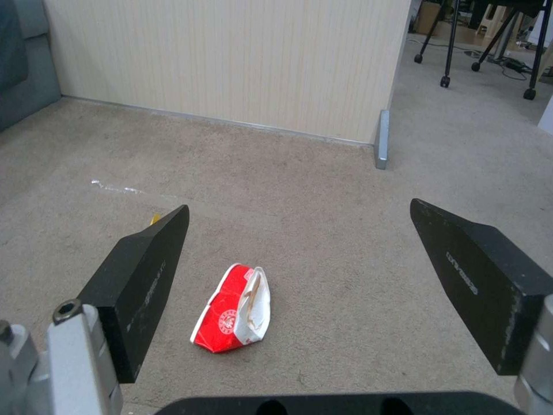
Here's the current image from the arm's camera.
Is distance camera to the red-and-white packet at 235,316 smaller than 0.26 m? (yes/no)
No.
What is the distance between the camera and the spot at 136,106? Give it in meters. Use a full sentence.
The z-distance from the camera to the spot at 136,106 is 1.088 m.
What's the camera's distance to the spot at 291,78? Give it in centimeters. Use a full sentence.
The spot at 291,78 sits 99.2 cm from the camera.
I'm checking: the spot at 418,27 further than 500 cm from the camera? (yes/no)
No.
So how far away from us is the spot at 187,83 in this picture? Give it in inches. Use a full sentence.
The camera sees the spot at 187,83 at a depth of 40.6 in.
